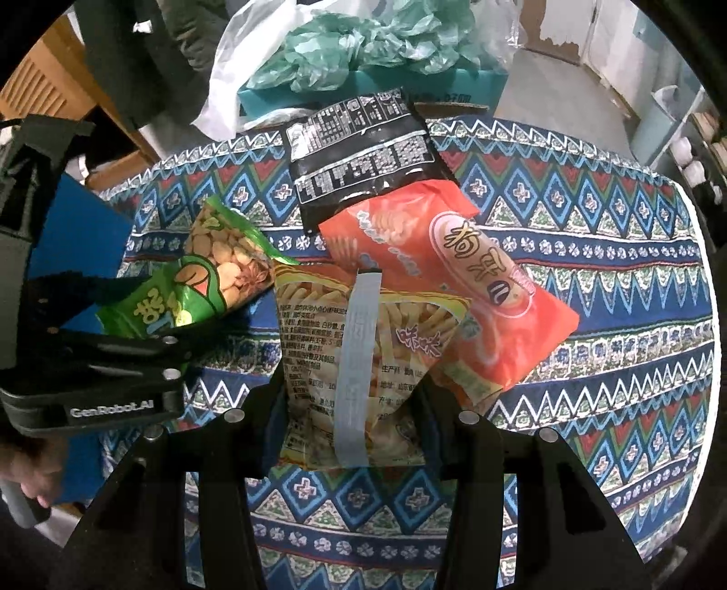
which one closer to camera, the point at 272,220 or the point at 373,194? The point at 373,194
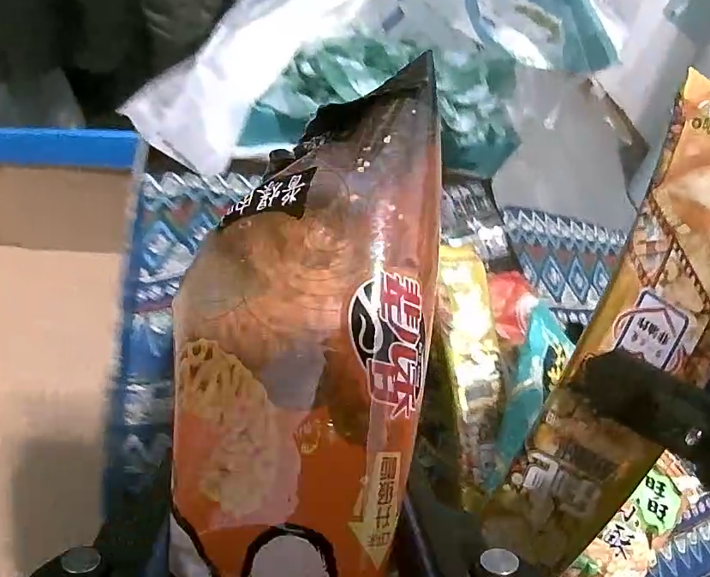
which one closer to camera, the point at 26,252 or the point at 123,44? The point at 26,252
